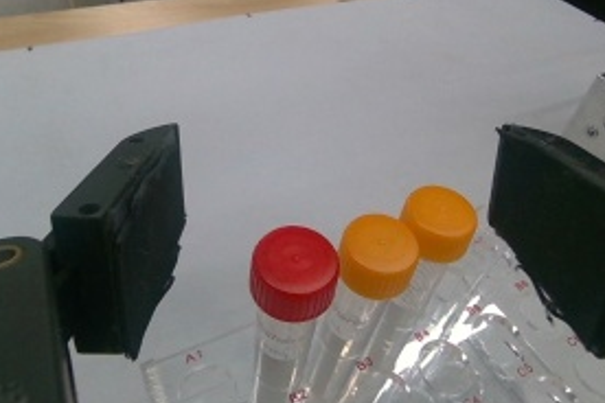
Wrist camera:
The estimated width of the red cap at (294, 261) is 0.8 in.
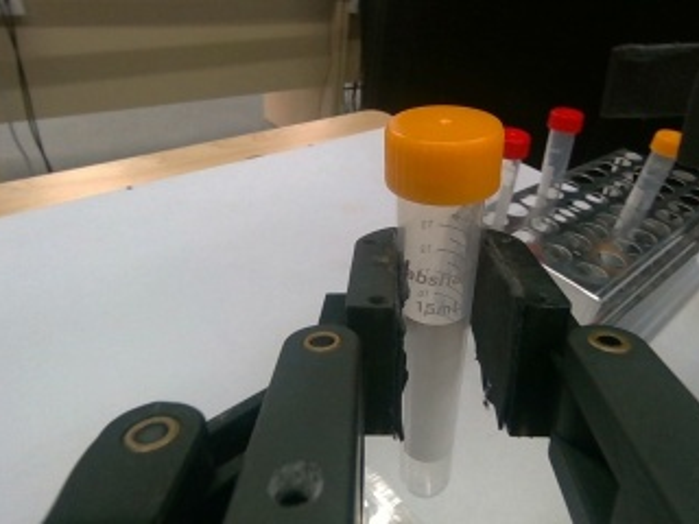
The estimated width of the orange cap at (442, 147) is 0.7 in.
